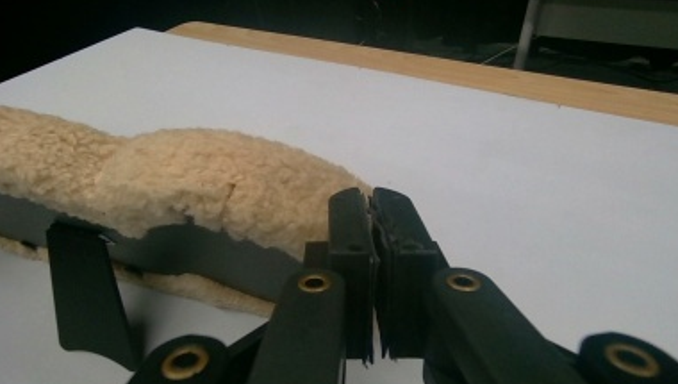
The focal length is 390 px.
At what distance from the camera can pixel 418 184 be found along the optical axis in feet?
0.93

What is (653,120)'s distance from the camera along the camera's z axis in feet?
1.15

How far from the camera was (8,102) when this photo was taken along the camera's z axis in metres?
0.42

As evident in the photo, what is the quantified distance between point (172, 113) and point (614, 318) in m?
0.39

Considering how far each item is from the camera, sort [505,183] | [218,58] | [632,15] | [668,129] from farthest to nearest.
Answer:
[632,15] → [218,58] → [668,129] → [505,183]

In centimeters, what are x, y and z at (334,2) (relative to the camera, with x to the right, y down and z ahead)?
(-2.0, -85.4, 175.5)

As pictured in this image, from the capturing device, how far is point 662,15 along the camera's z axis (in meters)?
1.42

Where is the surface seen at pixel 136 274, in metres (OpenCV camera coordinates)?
(-0.117, 0.047, 0.221)

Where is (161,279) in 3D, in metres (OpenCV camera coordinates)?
(-0.100, 0.049, 0.216)

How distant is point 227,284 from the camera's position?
0.20 m

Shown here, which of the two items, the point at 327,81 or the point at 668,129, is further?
the point at 327,81

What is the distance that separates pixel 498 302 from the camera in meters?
0.06

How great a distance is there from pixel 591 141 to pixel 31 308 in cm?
40.6

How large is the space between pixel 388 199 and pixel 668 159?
11.65 inches

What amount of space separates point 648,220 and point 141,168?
11.44 inches

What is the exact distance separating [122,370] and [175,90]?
0.32 metres

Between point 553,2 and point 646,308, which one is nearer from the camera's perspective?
point 646,308

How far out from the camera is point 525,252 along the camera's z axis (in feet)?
0.77

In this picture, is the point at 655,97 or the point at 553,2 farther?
the point at 553,2

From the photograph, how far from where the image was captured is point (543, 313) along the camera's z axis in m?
0.20

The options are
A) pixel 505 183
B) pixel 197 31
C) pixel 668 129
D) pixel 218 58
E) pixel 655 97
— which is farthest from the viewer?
pixel 197 31

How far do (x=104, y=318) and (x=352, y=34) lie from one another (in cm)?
190.3

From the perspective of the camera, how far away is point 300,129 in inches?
13.70
